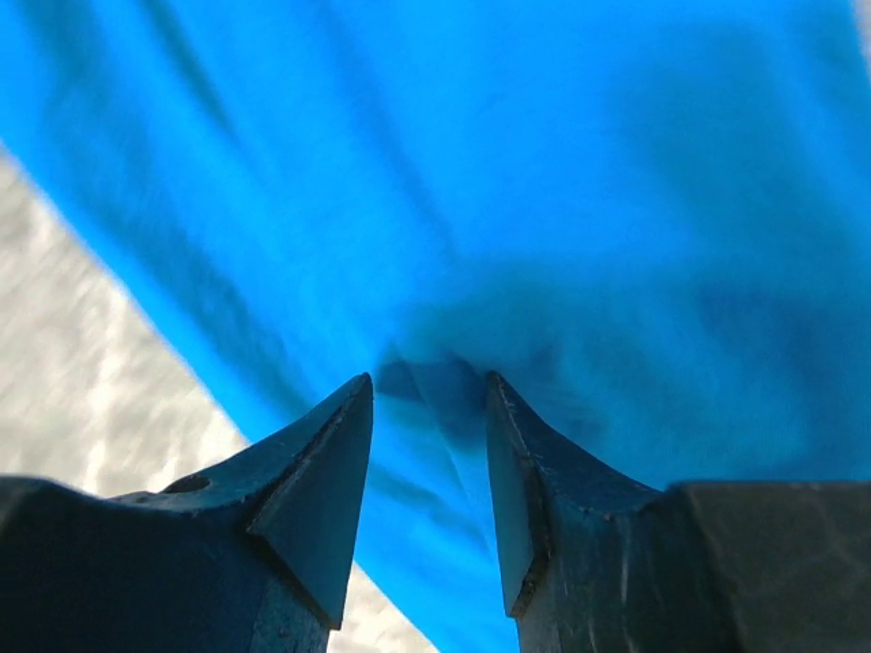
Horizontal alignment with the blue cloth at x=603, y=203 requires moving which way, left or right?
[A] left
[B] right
B

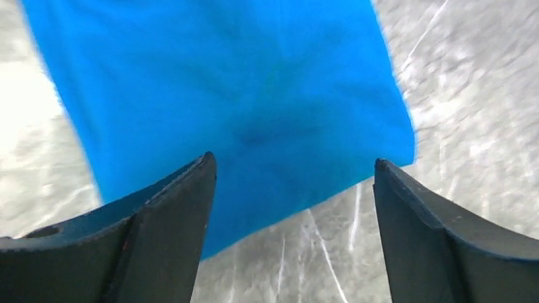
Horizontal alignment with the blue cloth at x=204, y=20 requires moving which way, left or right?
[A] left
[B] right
A

